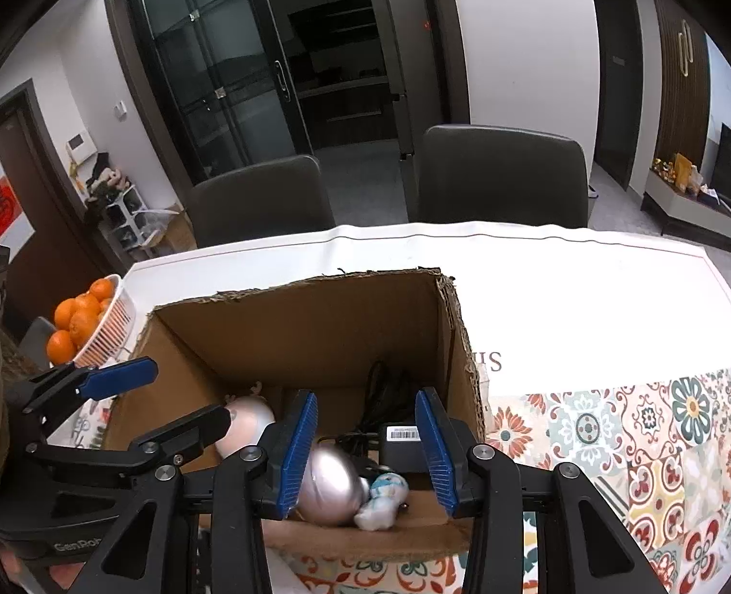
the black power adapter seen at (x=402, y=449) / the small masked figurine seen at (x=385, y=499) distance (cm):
4.5
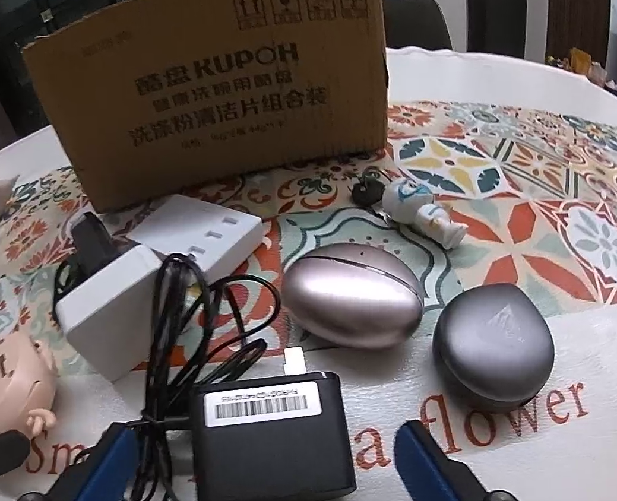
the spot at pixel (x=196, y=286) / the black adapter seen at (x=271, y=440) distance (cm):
11.0
